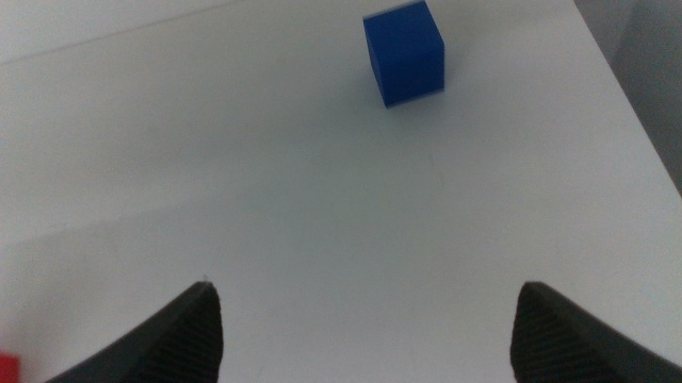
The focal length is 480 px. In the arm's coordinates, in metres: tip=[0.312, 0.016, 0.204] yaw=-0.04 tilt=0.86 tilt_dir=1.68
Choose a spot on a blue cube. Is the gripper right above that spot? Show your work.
Blue cube: at (405, 52)
Going straight down, the gripper lands: below the image
Offset right in the image ≈ 0.014 m
Offset up in the image ≈ 0.233 m
Image right, in the arm's axes = (cos(yaw), sin(yaw)) = (cos(-0.04), sin(-0.04)) = (0.999, -0.040)
Image up, in the arm's axes = (-sin(yaw), cos(yaw)) = (0.040, 0.999)
Move = offset right × image right + offset up × image up = 0.014 × (0.999, -0.040) + 0.233 × (0.040, 0.999) = (0.023, 0.232) m
Goal = tip + move = (0.312, 0.016) + (0.023, 0.232) = (0.335, 0.248) m
Length of the move = √(0.023² + 0.232²) = 0.233 m
Lined up (within 0.02 m)? 0.233 ≥ 0.02, so no
